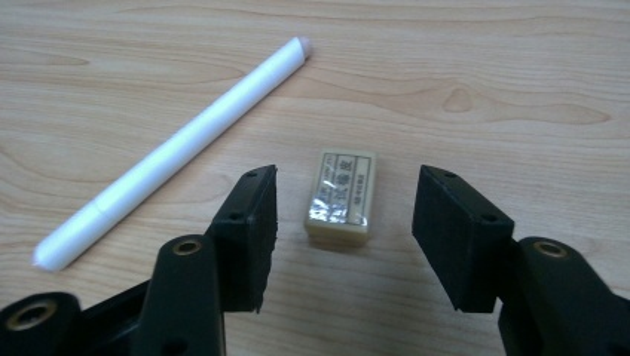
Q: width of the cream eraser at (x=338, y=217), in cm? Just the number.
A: 2.1
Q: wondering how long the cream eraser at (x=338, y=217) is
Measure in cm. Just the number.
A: 3.3
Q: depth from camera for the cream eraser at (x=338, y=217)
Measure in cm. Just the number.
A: 11.0
